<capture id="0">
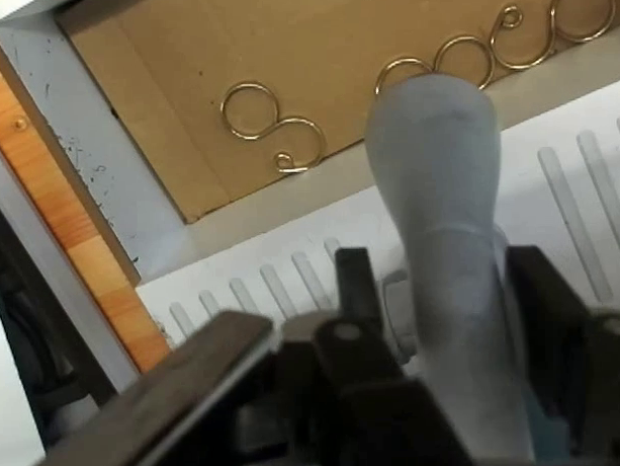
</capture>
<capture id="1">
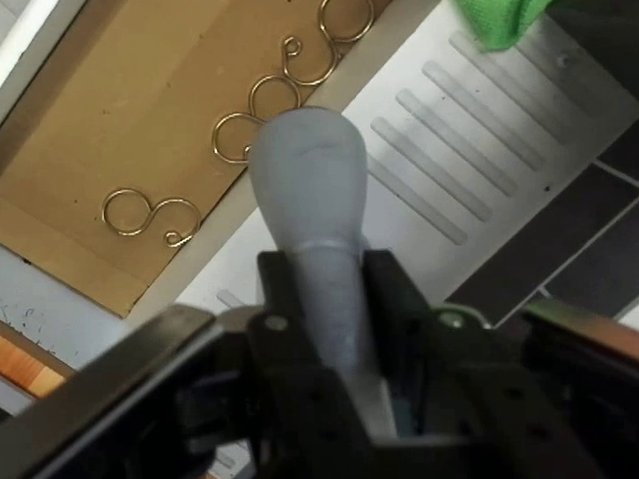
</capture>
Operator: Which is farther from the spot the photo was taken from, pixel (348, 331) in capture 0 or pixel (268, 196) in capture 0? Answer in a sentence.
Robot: Pixel (268, 196) in capture 0 is the farther one.
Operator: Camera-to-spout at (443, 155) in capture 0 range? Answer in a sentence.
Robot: It's about 19.1 centimetres away.
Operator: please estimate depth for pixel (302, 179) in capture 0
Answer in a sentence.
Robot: It's roughly 46.3 centimetres from the lens.
